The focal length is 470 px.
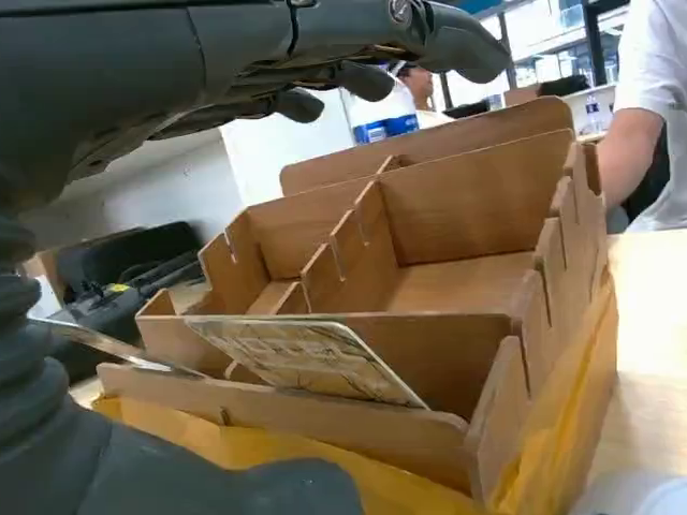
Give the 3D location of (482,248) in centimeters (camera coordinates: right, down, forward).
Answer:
(6.8, -0.4, 22.4)

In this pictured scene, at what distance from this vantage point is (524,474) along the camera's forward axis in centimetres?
11.4

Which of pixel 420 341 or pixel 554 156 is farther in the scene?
pixel 554 156

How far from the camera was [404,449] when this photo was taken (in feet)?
0.363

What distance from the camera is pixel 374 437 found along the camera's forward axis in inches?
4.55

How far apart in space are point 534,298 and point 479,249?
0.337 ft

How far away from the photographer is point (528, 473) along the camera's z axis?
115mm

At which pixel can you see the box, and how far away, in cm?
(474, 215), 22.0 cm

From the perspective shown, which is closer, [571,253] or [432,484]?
[432,484]

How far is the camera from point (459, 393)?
0.451 ft

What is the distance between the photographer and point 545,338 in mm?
131

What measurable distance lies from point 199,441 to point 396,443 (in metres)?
0.087

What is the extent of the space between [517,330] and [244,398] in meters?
0.084

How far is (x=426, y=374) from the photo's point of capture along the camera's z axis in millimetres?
142

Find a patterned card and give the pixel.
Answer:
[305,362]

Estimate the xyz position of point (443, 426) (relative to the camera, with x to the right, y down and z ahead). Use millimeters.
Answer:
(22, 37, 101)

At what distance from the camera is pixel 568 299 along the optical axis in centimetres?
15.0

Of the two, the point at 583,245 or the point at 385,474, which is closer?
the point at 385,474
